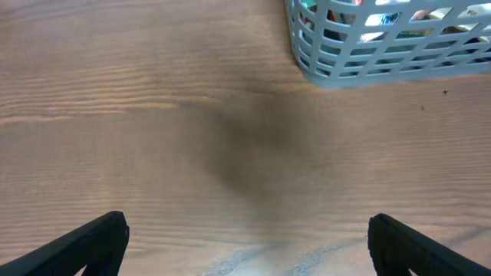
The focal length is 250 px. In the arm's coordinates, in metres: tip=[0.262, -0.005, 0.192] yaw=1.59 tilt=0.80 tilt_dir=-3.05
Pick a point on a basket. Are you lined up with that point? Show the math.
Basket: pixel (354, 52)
Going straight down, the gripper lands at: (259, 227)
Offset right in the picture ≈ 0.095 m
Offset up in the picture ≈ 0.159 m
Picture right, in the arm's axes = (cos(yaw), sin(yaw)) = (cos(1.59), sin(1.59)) = (-0.019, 1.000)
Picture up, in the arm's axes = (-sin(yaw), cos(yaw)) = (-1.000, -0.019)
Move = offset right · picture right + offset up · picture up = 0.095 · (-0.019, 1.000) + 0.159 · (-1.000, -0.019) = (-0.161, 0.092) m
Goal = tip + move = (0.262, -0.005) + (-0.161, 0.092) = (0.101, 0.087) m
Length of the move = √((-0.161)² + 0.092²) = 0.185 m
Lined up (within 0.02 m)? 0.185 ≥ 0.02, so no
